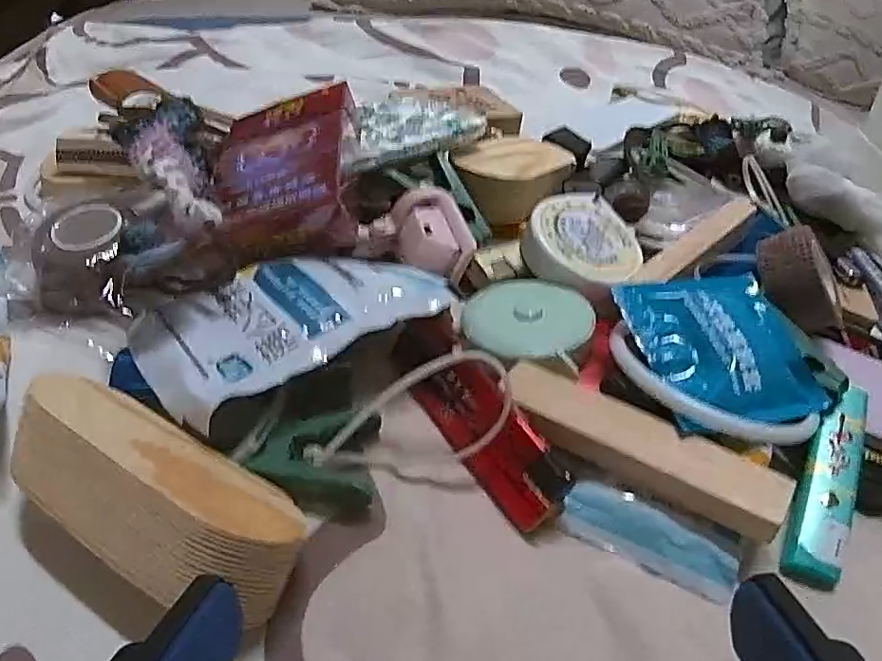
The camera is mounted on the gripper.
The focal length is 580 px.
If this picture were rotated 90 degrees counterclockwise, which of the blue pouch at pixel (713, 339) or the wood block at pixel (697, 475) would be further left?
The blue pouch

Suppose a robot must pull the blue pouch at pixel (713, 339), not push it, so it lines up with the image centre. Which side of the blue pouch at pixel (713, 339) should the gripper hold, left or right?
Left

